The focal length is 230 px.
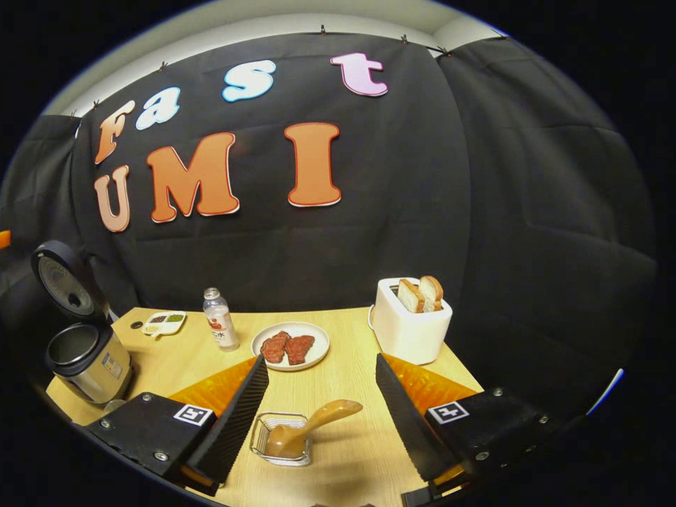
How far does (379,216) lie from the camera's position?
721 mm

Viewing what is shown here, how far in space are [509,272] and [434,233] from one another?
315 millimetres

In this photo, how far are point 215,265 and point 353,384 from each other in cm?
62.4

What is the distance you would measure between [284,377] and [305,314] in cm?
31.7

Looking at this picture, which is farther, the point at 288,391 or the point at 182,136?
the point at 182,136

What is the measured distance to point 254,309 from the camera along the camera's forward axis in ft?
2.552

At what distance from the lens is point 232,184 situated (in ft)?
2.096

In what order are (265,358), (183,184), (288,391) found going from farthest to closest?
(183,184) → (265,358) → (288,391)

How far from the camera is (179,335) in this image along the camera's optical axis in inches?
21.89

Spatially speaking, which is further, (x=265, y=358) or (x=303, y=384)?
(x=265, y=358)

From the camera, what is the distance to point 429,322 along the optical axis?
1.309 ft

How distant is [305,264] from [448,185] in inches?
23.61

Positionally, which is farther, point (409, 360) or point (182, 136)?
point (182, 136)

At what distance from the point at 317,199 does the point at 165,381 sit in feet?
2.430

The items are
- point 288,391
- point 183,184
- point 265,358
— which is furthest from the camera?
point 183,184

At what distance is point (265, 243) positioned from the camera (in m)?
0.713

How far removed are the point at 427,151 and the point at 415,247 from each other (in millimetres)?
393

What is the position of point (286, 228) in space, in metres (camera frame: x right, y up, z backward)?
(-0.164, 0.091, -0.705)

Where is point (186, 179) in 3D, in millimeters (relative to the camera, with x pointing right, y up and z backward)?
(-509, 294, -605)

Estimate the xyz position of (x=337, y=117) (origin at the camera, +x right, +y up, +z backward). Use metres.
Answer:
(0.009, 0.503, -0.610)

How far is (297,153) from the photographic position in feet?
2.083

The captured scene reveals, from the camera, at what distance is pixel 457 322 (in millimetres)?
788

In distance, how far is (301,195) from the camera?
67.8 centimetres
